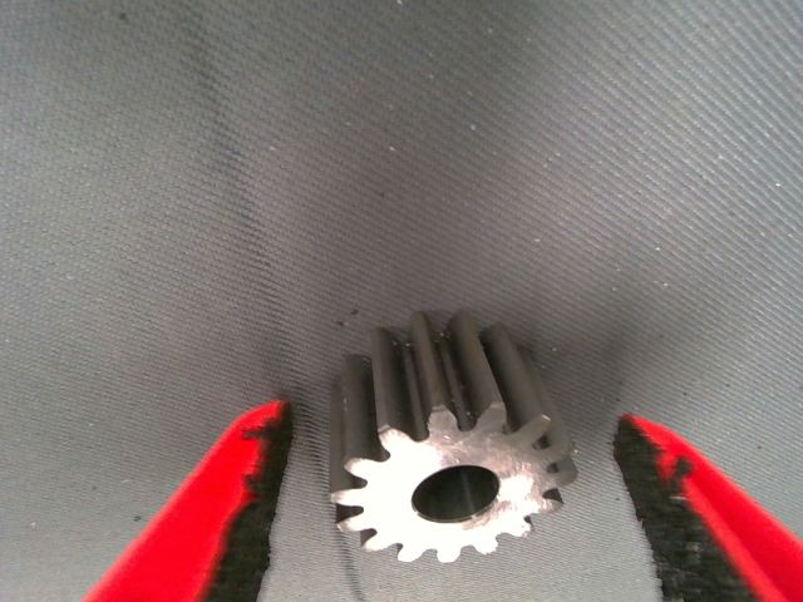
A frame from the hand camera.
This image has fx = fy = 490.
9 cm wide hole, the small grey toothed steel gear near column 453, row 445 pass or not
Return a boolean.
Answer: true
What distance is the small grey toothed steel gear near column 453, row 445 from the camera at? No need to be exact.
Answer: 7 cm
